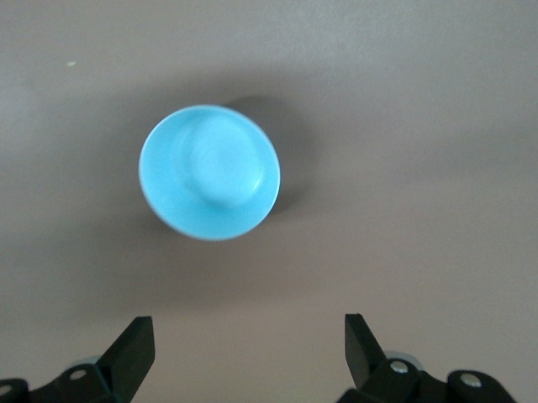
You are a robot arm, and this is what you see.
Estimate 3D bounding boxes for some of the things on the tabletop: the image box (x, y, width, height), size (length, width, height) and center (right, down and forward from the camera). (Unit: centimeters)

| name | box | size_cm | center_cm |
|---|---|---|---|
| light blue bowl | [139, 105, 141, 136] | [12.0, 11.8, 3.7] | [-5.3, -2.7, 30.5] |

